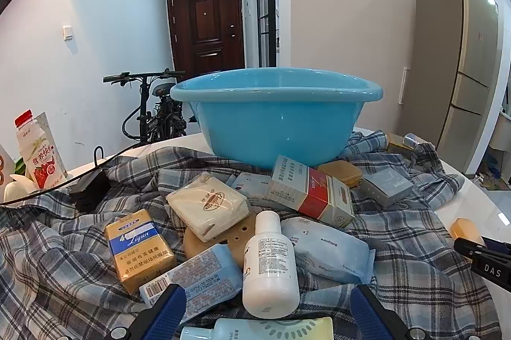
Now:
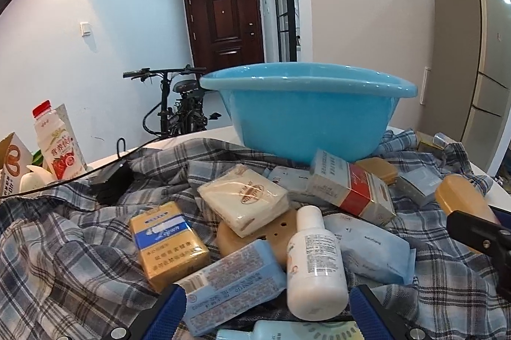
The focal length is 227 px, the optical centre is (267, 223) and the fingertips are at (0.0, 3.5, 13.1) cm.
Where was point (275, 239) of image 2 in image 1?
[236, 243]
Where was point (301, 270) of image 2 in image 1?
[252, 272]
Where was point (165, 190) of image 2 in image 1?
[138, 198]
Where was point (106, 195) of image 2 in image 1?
[85, 203]
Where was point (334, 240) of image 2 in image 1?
[288, 243]
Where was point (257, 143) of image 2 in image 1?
[224, 150]
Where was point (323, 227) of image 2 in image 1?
[278, 231]
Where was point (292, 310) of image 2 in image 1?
[248, 308]
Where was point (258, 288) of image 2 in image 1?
[216, 289]
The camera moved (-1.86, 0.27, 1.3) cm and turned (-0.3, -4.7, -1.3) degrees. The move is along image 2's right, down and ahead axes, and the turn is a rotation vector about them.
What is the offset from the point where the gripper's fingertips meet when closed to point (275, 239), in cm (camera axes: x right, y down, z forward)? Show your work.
Same point in image 1: (236, 243)
Lens distortion: small
Corrected for the turn = (236, 243) rotated by (0.3, 4.7, 1.3) degrees = (254, 241)
Parallax in x = 254 - 275 = -21 px
Pixels from centre = 254 - 267 = -13 px
Depth = (focal length * move right - pixels from centre * move ahead) / parallax = (227 * (-1.86) - (-13) * 1.3) / (-21) = (-422.22 - (-16.9)) / (-21) = -405.32 / (-21) = 19.3 cm
Right of the camera = (x - centre x) * depth / focal length = (275 - 267) * 19.3 / 227 = 0.7 cm
Down from the camera = (y - centre y) * depth / focal length = (239 - 223) * 19.3 / 227 = 1.4 cm
From the fingertips = (right, down, depth) - fingertips = (0.7, 1.4, 19.3) - (0.0, 3.5, 13.1) = (0.7, -2.1, 6.2) cm
Between the fingers? no
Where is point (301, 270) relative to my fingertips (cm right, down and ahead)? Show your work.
Same point in image 1: (252, 272)
Lens distortion: small
Corrected for the turn = (252, 272) rotated by (0.3, 4.7, 1.3) degrees = (270, 271)
Parallax in x = 270 - 301 = -31 px
Pixels from centre = 270 - 267 = 3 px
Depth = (focal length * move right - pixels from centre * move ahead) / parallax = (227 * (-1.86) - 3 * 1.3) / (-31) = (-422.22 - 3.9) / (-31) = -426.12 / (-31) = 13.7 cm
Right of the camera = (x - centre x) * depth / focal length = (301 - 267) * 13.7 / 227 = 2.1 cm
Down from the camera = (y - centre y) * depth / focal length = (270 - 223) * 13.7 / 227 = 2.8 cm
From the fingertips = (right, down, depth) - fingertips = (2.1, 2.8, 13.7) - (0.0, 3.5, 13.1) = (2.1, -0.7, 0.6) cm
Between the fingers? maybe
